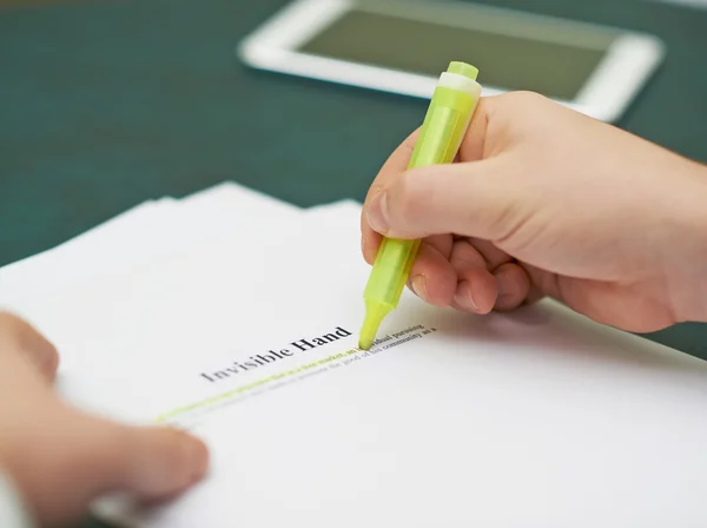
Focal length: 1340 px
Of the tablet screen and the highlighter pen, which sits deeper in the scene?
The tablet screen
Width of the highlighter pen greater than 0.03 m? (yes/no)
No
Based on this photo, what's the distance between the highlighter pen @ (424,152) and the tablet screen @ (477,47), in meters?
0.275 m
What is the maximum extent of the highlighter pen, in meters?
0.111 m
